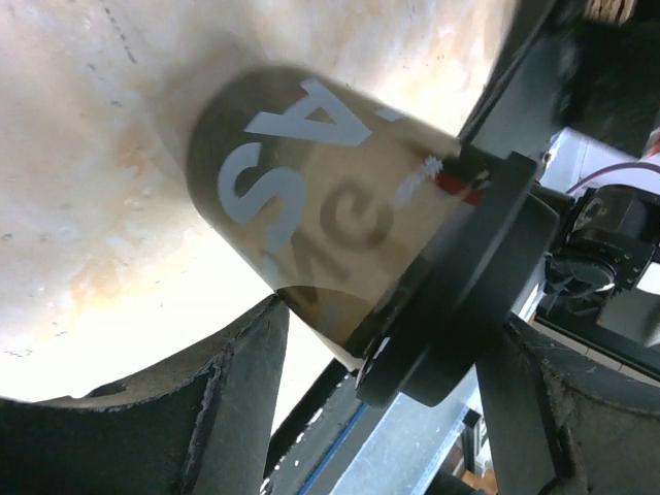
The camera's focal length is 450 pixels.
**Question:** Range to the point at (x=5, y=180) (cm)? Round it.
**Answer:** 13 cm.

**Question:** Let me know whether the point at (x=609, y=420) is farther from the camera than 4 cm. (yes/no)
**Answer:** Yes.

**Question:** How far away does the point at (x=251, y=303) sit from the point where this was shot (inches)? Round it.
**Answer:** 9 in.

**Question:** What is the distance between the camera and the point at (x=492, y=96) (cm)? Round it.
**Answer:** 16 cm.

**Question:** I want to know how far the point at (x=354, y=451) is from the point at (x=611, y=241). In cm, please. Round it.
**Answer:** 29 cm.

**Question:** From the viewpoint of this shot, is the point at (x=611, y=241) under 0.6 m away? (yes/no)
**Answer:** Yes.

